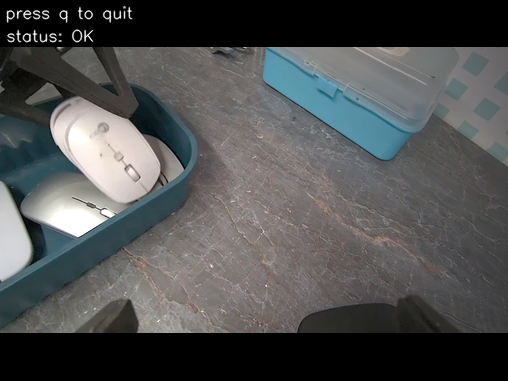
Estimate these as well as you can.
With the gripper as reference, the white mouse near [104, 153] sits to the left.
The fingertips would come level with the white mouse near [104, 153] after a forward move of 0.156 m.
